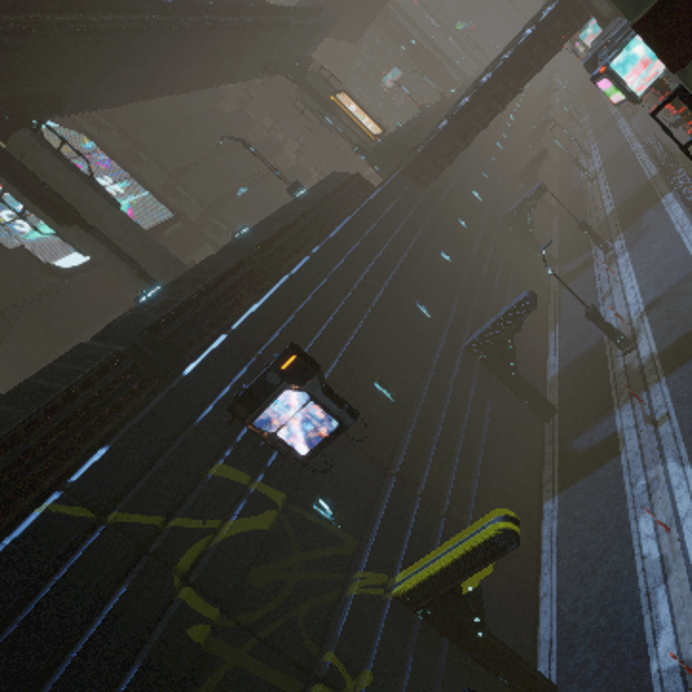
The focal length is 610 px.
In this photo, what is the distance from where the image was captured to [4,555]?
35.4 feet

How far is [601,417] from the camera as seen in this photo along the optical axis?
861 inches

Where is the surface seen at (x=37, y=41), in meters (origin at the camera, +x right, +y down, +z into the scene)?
(-10.05, -10.26, 21.84)

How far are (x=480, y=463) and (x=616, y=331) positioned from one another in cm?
824

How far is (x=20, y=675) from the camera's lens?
393 inches

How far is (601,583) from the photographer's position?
16.2 metres

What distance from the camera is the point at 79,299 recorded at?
29015 mm

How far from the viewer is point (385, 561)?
15.3 m

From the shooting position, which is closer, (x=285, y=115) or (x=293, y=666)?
(x=293, y=666)

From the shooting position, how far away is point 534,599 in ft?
59.8

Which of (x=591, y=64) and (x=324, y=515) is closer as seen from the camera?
(x=324, y=515)

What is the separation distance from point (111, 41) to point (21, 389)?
17.3m

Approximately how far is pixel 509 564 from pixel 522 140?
5704 centimetres

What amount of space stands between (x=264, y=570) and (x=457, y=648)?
5.30 metres

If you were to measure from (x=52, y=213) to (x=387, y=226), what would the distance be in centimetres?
1267

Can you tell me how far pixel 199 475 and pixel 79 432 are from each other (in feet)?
8.09

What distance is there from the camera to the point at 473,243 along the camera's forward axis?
3374 cm

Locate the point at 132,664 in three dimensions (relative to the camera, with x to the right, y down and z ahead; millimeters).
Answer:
(-3284, 5079, 10966)

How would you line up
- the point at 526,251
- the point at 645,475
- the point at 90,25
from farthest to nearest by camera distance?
the point at 526,251 → the point at 90,25 → the point at 645,475

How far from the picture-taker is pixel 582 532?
1838 centimetres

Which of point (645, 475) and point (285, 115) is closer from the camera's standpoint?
point (645, 475)

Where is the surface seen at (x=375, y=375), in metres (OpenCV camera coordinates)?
(1.10, 0.92, 20.13)

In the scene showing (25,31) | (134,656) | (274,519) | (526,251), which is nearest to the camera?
(134,656)
